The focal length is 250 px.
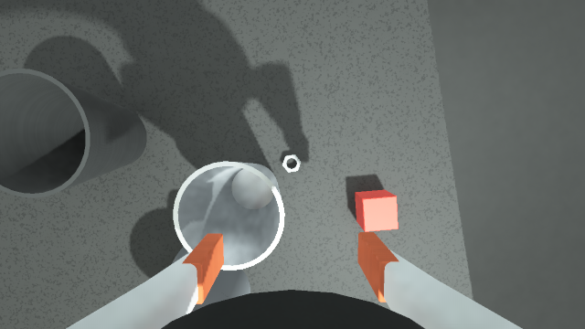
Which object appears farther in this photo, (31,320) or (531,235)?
(531,235)

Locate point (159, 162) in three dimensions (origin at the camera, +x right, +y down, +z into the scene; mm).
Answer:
(-134, -2, 257)

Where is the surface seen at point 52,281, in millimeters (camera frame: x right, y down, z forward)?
(-254, 124, 270)

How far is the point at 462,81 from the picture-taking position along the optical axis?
93.3 cm

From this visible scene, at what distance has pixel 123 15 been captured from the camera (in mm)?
243

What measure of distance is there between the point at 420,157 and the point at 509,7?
1.071 metres

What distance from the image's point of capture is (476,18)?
2.989 feet

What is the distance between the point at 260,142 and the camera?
254 millimetres

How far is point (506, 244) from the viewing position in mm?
991

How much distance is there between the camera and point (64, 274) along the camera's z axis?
269mm

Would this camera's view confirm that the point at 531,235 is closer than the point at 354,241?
No

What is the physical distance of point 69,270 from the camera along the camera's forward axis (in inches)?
10.56

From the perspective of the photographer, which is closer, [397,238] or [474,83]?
[397,238]

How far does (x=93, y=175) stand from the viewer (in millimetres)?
194

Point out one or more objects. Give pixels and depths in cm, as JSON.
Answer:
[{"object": "cup", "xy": [231, 211], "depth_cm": 23.4}, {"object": "nut", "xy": [287, 167], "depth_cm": 24.7}, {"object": "cube", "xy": [377, 210], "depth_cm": 22.9}]

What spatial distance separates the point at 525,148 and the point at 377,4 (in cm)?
107.1

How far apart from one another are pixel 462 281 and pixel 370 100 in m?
0.212

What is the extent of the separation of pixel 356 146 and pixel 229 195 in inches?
5.28
